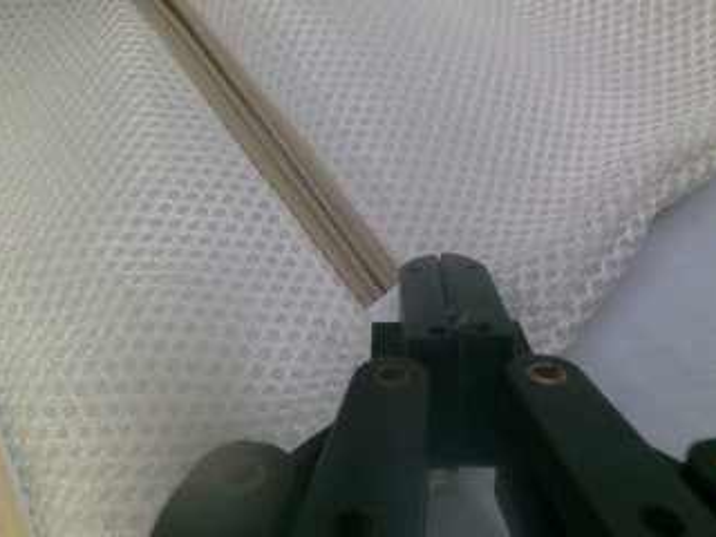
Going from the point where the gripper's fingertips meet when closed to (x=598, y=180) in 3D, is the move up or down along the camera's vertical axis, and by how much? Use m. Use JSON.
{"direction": "up", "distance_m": 0.027}

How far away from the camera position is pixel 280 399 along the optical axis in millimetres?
89

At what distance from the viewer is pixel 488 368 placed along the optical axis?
0.236 ft

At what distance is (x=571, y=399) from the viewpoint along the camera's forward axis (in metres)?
0.058

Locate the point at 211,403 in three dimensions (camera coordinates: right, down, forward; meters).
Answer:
(-0.026, 0.024, 0.089)

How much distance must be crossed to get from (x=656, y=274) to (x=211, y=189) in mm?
107

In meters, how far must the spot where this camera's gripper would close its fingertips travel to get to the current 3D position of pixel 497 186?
0.037

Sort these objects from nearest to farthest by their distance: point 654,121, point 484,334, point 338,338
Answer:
1. point 484,334
2. point 338,338
3. point 654,121

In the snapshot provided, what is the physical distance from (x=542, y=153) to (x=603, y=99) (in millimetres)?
30

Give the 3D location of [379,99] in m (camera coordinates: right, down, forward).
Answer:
(0.007, -0.051, 0.146)

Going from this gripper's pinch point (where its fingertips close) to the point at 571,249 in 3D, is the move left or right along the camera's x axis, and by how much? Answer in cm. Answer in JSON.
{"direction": "right", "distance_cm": 2.4}

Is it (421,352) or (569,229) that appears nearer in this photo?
(421,352)

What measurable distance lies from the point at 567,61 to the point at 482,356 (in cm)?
12.3

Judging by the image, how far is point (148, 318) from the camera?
0.308 feet

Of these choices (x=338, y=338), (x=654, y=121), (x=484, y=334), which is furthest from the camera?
(x=654, y=121)

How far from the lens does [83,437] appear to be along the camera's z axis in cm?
8.6

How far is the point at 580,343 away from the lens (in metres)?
0.102

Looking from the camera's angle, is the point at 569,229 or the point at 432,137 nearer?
the point at 569,229

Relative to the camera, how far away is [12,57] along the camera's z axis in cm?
15.2

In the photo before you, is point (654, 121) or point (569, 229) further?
point (654, 121)

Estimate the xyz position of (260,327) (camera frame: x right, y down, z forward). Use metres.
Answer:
(-0.018, 0.011, 0.095)

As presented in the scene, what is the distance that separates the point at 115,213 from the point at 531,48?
134 mm

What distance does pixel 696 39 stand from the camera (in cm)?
14.1

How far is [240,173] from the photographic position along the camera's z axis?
114 millimetres

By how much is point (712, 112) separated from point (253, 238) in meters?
0.119

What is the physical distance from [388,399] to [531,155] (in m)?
0.099

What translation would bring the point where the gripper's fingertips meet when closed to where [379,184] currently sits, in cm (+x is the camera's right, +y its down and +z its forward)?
(-1.2, -2.7, 1.0)
